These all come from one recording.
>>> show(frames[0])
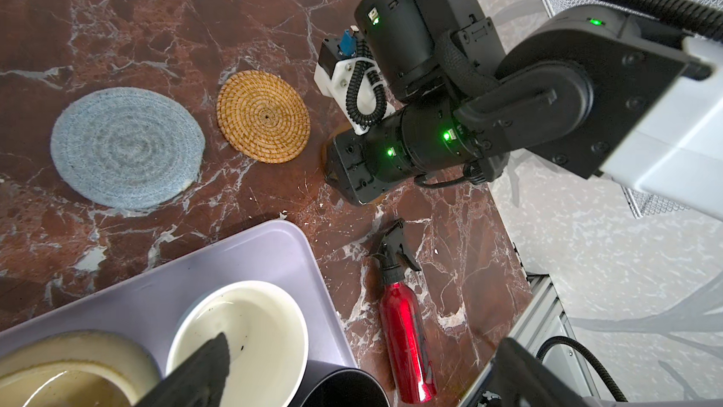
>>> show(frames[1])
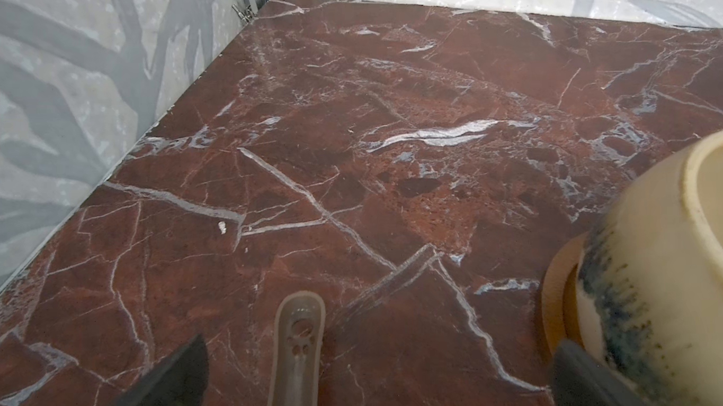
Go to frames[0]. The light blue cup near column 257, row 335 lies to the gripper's left.
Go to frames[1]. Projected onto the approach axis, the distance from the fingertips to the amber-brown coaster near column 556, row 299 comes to 61 mm.
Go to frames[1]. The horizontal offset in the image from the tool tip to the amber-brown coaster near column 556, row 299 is 86 mm right.
